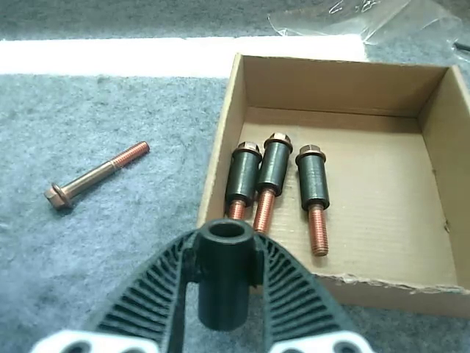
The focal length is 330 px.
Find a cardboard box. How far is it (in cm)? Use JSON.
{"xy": [338, 88], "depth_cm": 24.9}
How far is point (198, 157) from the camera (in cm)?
24.7
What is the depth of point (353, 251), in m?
0.202
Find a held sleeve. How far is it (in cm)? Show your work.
Pixel: (223, 283)
Edges: (229, 219), (229, 330)
Span in pixels = 330 − 219 = 111 px
Actual span ≈ 4.0 cm
Depth = focal length × actual span ÷ span in pixels = 330 × 4.0 ÷ 111 = 11.9 cm
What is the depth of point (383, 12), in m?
0.322
